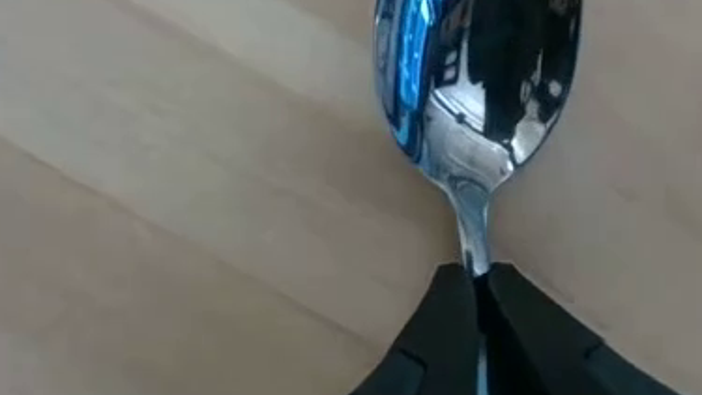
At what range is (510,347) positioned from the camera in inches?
3.15

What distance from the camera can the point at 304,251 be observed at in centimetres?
10.8

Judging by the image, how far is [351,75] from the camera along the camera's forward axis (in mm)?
104

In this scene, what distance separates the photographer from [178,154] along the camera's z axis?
108 mm

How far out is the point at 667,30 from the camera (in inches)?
3.83

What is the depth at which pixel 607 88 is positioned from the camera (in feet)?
0.326

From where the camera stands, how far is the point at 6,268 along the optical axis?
0.373ft

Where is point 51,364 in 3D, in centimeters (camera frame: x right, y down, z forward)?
(-5.2, 2.9, 11.5)

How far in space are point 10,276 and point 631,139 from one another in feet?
0.364

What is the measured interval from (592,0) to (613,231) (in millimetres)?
40

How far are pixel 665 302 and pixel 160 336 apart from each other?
0.090 metres

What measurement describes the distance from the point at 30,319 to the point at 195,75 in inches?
2.05

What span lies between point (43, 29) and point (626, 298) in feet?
0.362

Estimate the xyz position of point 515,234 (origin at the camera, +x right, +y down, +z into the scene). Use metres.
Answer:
(0.029, 0.007, 0.104)

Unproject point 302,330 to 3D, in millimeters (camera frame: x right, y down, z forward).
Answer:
(-8, 23, 109)

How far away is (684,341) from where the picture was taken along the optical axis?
0.337 ft

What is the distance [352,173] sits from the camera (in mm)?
105

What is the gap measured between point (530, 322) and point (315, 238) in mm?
43
